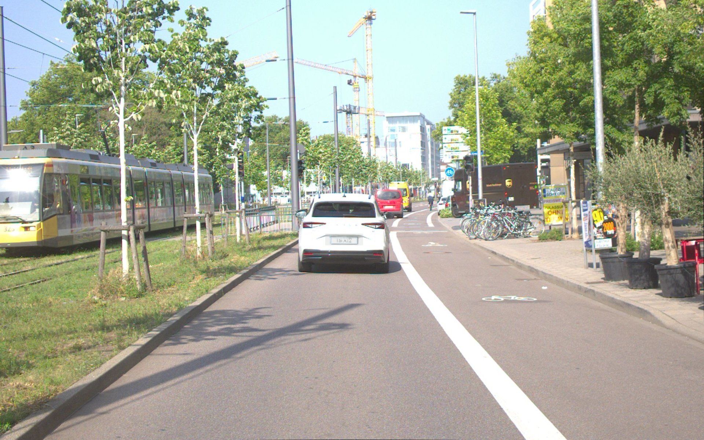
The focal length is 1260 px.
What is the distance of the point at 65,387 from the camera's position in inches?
371

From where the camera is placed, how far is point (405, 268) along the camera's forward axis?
1068 inches

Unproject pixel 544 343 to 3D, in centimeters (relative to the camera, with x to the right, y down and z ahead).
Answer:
(203, 133, 1311)

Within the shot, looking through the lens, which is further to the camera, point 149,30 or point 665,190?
point 149,30

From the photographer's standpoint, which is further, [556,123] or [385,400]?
[556,123]

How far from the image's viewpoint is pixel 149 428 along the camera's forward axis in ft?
27.5

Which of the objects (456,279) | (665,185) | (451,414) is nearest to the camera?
(451,414)

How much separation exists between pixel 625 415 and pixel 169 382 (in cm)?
375

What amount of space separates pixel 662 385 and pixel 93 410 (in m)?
4.52

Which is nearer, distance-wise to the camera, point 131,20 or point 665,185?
point 665,185

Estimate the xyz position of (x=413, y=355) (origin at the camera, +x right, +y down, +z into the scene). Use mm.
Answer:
(625, 1348, 12222)

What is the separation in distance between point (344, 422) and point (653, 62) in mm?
21049

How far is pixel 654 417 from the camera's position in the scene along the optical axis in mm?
8738

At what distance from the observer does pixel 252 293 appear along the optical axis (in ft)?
64.9

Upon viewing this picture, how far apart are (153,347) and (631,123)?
26.1 meters

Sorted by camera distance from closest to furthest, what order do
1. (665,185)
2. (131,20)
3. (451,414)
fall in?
(451,414) → (665,185) → (131,20)

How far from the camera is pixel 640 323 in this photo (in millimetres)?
15229

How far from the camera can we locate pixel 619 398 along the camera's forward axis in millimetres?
9614

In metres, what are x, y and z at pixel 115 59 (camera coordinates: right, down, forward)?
(-3.63, -2.39, 19.43)

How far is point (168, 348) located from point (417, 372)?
9.57 feet

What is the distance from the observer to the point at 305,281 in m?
22.8

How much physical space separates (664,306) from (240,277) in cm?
890

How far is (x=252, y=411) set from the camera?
8.93 m
